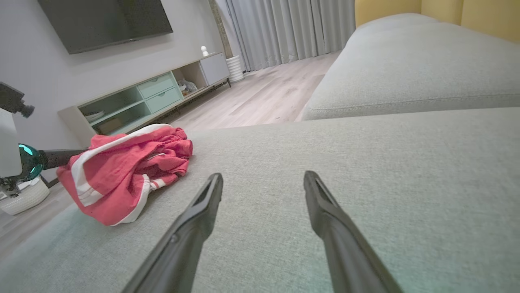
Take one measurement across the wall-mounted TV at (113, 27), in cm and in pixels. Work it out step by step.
Real size ≈ 117.5 cm
Edges: (53, 27), (170, 27)
Size in the image = 170 - 53 = 117 px
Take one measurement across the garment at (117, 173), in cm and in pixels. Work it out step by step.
Real size ≈ 18.9 cm
Edges: (80, 208), (171, 126)
Size in the image = sqrt((171 - 80)^2 + (208 - 126)^2) = 122 px
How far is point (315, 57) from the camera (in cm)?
313.7
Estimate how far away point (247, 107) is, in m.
1.907
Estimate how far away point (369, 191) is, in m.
0.178
